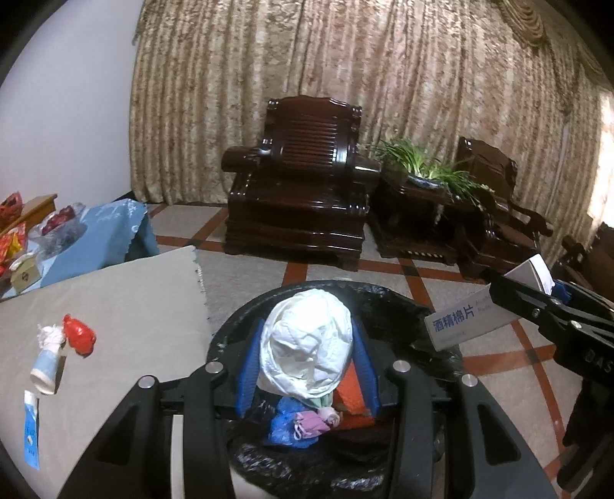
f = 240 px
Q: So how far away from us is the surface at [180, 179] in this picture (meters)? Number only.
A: 1.923
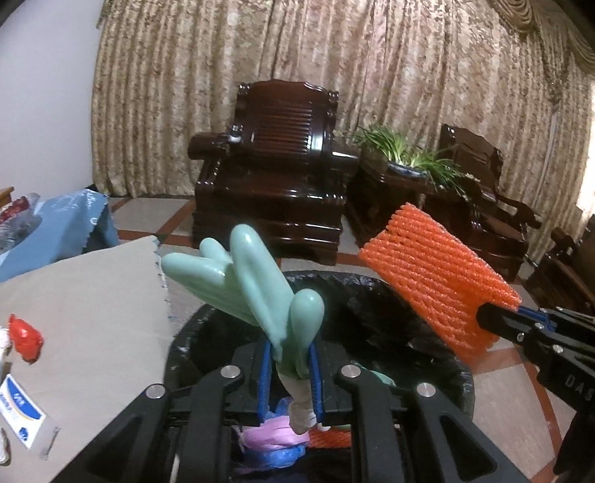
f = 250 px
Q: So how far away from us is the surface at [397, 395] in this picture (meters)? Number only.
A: 0.065
